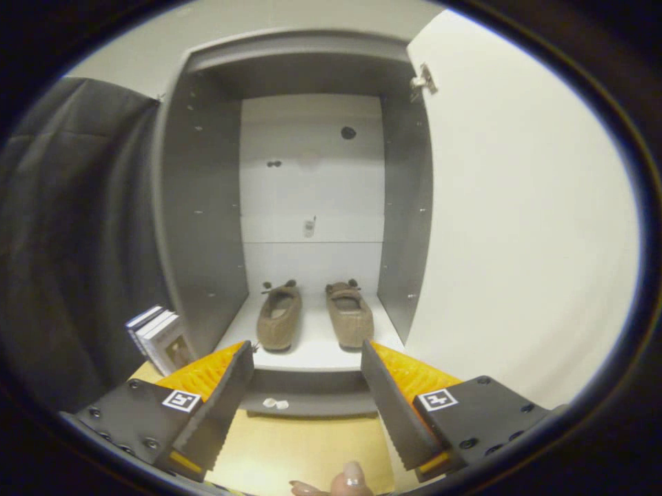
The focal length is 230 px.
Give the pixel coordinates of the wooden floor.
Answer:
[296,448]

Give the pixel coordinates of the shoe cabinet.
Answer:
(199, 207)

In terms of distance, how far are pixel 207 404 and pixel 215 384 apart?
0.020 meters

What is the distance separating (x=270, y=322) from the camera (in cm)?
32.3

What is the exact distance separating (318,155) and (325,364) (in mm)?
508

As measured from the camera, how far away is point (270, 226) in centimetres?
54.4

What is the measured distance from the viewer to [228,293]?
0.442m

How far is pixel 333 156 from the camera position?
50.9 cm

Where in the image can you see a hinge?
(423, 79)

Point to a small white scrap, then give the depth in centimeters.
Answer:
(272, 403), 38.6 centimeters

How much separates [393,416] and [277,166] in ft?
1.847

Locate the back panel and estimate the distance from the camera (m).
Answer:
[313, 172], 0.516 m

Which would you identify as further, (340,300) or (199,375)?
(340,300)

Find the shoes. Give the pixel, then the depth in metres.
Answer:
(287,324), 0.338 metres

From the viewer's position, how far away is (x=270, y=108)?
0.472 metres

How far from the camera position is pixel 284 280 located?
0.581 m

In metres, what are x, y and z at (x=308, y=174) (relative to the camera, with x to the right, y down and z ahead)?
(-0.052, -0.204, 0.517)

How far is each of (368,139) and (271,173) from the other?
26.1cm

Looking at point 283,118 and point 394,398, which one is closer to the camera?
point 394,398

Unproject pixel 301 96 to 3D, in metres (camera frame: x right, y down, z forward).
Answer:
(-0.070, -0.464, 0.468)

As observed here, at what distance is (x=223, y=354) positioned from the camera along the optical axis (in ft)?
0.368

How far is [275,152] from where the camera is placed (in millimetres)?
501
